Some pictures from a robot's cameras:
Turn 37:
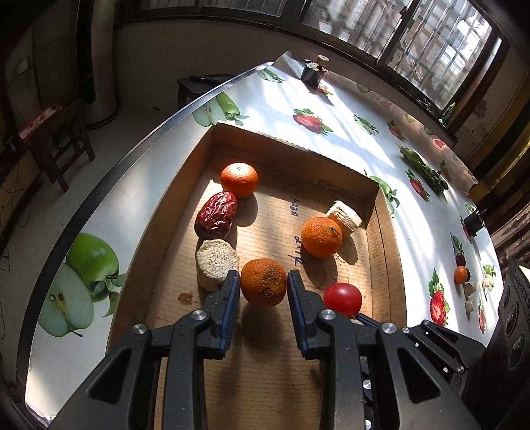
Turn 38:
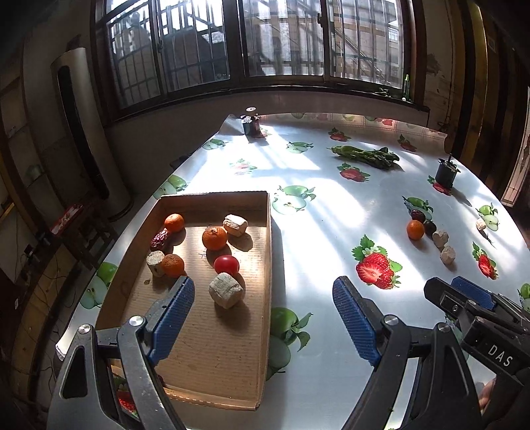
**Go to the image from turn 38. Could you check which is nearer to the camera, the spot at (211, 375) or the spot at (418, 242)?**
The spot at (211, 375) is nearer the lens.

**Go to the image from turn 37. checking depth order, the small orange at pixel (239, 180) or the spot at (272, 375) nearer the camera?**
The spot at (272, 375) is closest.

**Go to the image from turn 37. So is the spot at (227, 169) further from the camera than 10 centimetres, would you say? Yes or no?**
yes

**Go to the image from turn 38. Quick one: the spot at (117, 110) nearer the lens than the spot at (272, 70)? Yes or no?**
no

